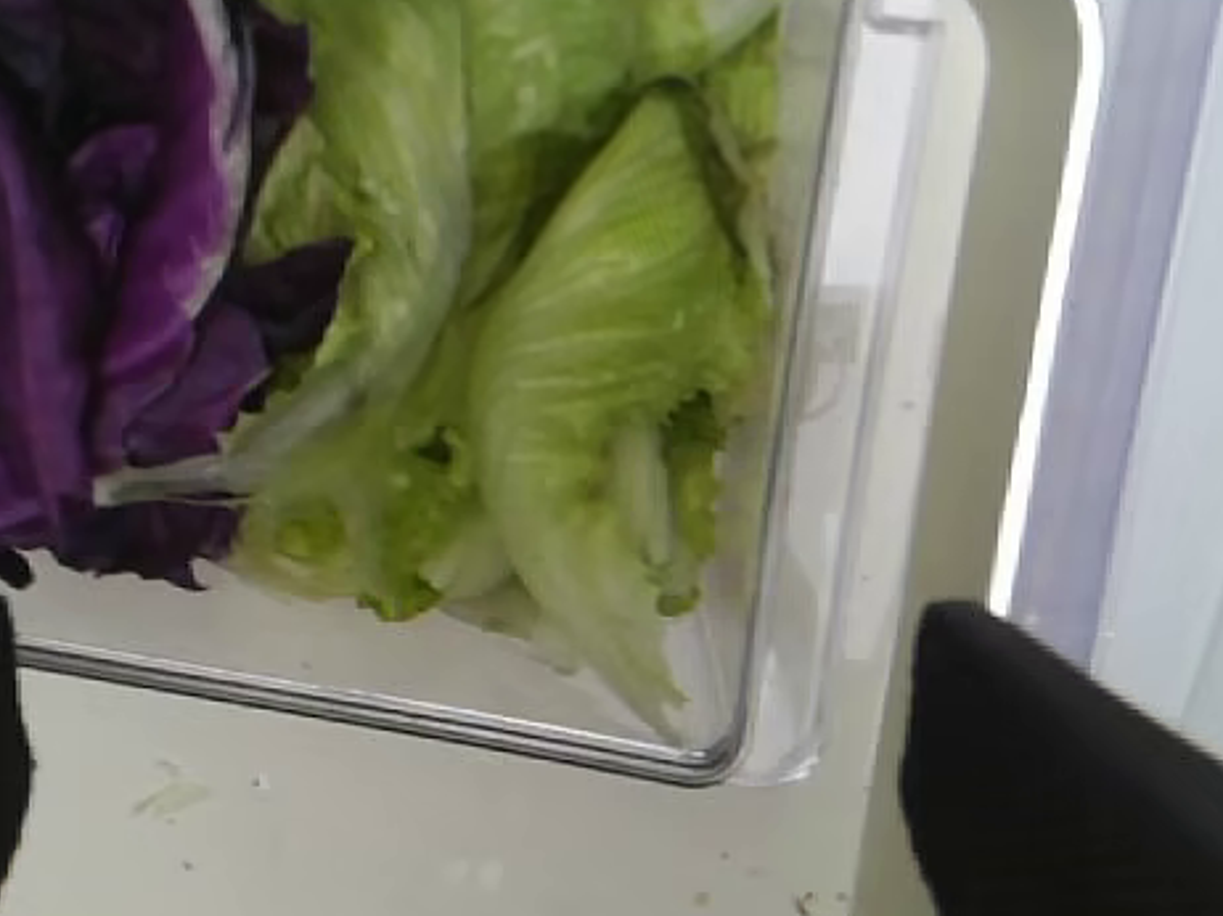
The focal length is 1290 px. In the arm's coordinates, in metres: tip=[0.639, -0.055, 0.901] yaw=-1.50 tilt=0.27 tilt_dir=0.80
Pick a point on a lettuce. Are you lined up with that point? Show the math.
Lettuce: at (538, 276)
Going straight down, the gripper lands at: (557, 465)
Offset right in the image: about -0.003 m
Offset up in the image: about 0.029 m
Image right, in the arm's axes = (cos(yaw), sin(yaw)) = (cos(-1.50), sin(-1.50)) = (0.071, -0.997)
Image up, in the arm's axes = (-sin(yaw), cos(yaw)) = (0.997, 0.071)
Move = offset right * image right + offset up * image up = -0.003 * (0.071, -0.997) + 0.029 * (0.997, 0.071) = (0.029, 0.005) m
New position = tip + move = (0.639, -0.055) + (0.029, 0.005) = (0.668, -0.050) m
Length of the move = sqrt(0.029^2 + 0.005^2) = 0.029 m
Lined up (within 0.02 m)? 0.029 >= 0.02, so no
